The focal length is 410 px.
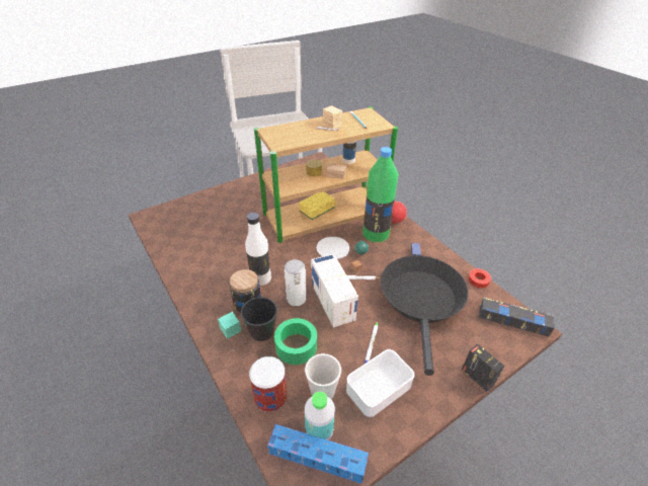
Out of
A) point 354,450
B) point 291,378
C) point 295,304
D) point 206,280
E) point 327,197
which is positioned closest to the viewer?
point 354,450

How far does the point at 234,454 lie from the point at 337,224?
87.7 centimetres

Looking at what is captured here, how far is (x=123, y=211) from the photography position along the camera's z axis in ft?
8.106

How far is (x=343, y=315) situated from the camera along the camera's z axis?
1073 mm

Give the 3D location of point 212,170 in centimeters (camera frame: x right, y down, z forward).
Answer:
(-76.2, -49.3, 281.8)

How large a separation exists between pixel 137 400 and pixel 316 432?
1.049 meters

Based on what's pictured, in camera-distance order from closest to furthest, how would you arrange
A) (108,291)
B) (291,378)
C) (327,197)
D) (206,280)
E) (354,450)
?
(354,450) → (291,378) → (206,280) → (327,197) → (108,291)

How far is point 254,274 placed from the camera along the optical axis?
1094mm

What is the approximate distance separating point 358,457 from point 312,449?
93mm

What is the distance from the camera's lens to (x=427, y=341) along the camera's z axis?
0.990 meters

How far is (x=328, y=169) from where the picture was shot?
4.279ft

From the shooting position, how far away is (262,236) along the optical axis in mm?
1110

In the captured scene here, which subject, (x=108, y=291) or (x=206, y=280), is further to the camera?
(x=108, y=291)

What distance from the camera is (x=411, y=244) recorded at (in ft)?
4.320

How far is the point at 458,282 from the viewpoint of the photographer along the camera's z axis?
46.31 inches

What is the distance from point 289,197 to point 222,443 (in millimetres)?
913

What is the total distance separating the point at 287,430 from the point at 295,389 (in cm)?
12.2

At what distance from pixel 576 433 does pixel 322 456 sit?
1.191 meters

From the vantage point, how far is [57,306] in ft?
6.316

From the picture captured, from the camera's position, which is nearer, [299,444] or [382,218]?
[299,444]

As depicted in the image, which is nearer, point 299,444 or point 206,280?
point 299,444

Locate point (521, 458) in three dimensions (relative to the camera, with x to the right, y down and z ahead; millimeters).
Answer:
(690, 750, 1443)

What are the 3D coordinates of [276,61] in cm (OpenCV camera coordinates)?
(-25.3, -97.6, 222.4)
